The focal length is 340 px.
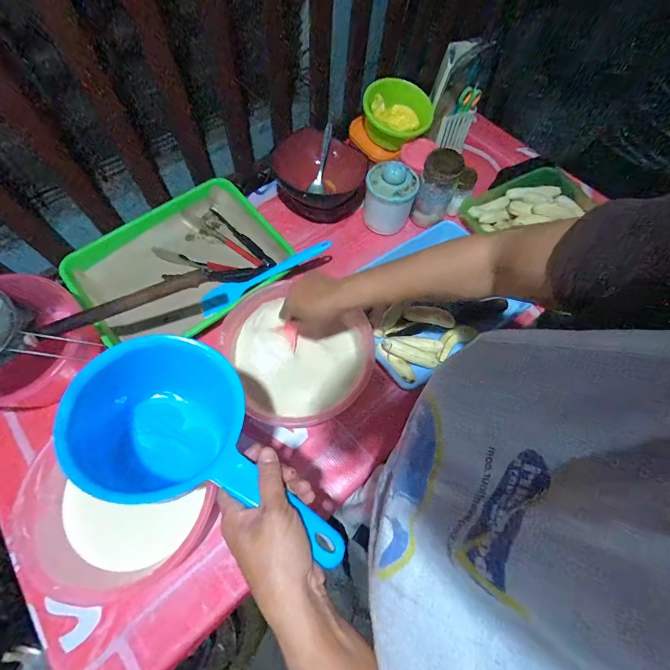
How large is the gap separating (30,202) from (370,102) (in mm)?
967

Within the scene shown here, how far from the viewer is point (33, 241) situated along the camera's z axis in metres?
0.991

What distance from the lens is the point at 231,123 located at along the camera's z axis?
45.11 inches

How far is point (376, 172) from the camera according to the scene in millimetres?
638

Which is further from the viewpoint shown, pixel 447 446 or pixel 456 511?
pixel 447 446

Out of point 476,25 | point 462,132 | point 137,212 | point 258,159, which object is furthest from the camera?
point 258,159

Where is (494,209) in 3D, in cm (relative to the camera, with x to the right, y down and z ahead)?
(32.5, -25.4, 69.4)

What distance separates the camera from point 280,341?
57.3cm

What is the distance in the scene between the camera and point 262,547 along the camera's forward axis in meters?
0.238

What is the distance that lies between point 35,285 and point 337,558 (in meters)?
0.586

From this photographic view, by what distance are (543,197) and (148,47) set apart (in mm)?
1066

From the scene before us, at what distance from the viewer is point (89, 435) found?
26.9cm

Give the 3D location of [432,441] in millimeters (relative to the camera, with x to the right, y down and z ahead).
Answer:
(70, 77, 247)

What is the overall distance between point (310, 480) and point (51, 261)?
1064 mm

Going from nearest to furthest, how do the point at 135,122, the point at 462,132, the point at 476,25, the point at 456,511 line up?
the point at 456,511 → the point at 476,25 → the point at 462,132 → the point at 135,122

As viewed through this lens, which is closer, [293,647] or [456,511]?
[456,511]

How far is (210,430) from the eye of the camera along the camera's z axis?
30.5cm

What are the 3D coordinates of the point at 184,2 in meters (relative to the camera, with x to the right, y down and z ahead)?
(-0.375, -0.827, 0.849)

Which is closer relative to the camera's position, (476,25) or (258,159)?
(476,25)

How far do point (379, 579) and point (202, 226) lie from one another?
2.233 ft

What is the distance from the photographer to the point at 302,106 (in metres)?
1.165

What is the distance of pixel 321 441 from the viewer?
0.539 metres

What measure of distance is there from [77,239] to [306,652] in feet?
4.068
